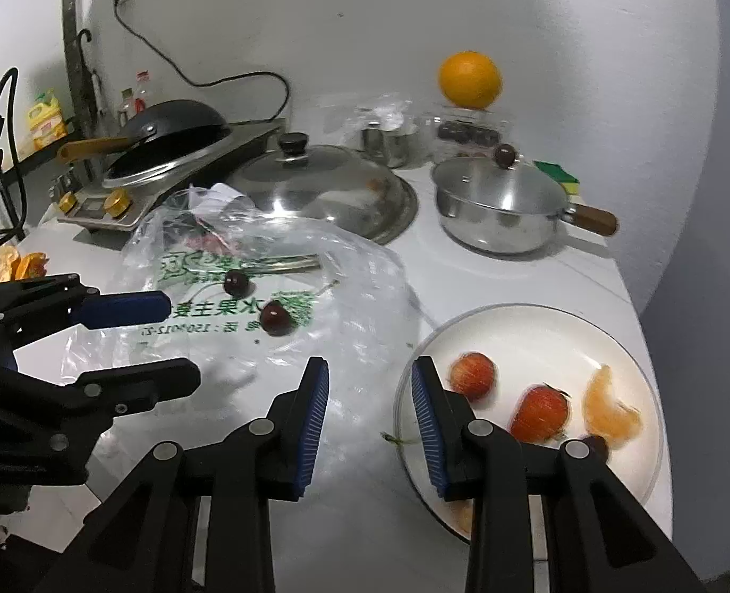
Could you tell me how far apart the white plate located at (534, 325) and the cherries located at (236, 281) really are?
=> Estimated: 0.265 meters.
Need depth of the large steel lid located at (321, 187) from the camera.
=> The camera is 0.367 meters from the large steel lid located at (321, 187).
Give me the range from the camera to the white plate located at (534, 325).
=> It's 0.230 meters away.
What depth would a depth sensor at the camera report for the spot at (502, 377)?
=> 0.217 meters.
